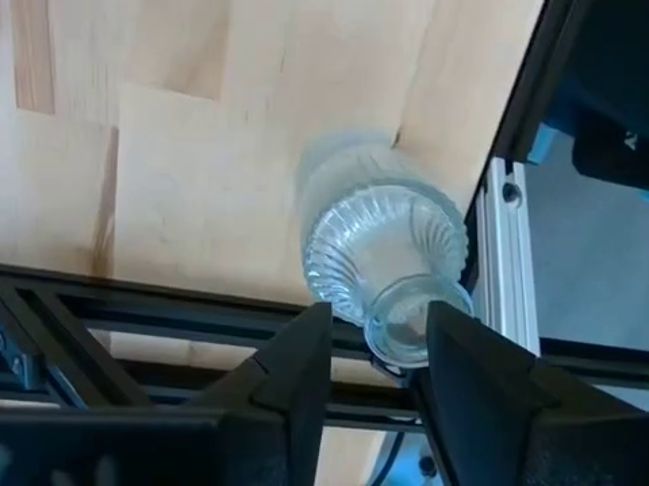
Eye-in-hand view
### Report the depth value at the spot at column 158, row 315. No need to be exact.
around 24 centimeters

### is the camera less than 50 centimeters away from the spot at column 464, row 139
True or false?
true

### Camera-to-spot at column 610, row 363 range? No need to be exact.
around 29 centimeters

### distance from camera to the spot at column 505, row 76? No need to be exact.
around 21 centimeters

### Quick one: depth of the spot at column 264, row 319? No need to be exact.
around 25 centimeters

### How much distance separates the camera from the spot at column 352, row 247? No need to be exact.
around 15 centimeters

